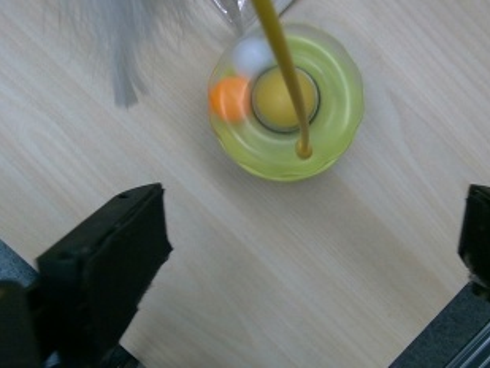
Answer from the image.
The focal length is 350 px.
I'd like to know the width of the orange ball at (229, 94). Answer in a sentence.
My estimate is 2.2 cm.
What's the z-distance of the orange ball at (229, 94) from the camera? Tell me briefly.
18.8 cm.
